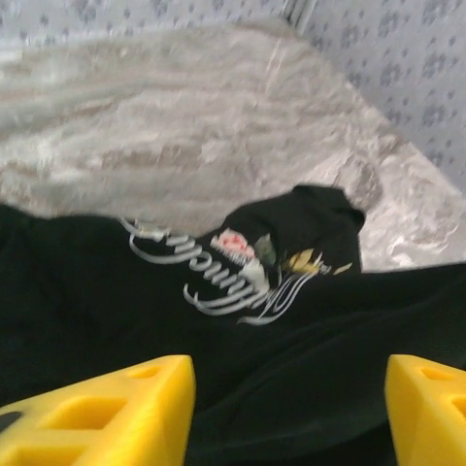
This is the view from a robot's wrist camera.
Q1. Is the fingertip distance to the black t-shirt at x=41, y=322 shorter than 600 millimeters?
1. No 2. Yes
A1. 2

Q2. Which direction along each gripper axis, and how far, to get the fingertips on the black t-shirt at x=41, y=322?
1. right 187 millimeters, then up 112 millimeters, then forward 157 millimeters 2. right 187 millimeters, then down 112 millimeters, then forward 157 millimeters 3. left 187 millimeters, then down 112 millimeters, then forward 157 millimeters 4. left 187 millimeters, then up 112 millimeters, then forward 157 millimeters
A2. 3

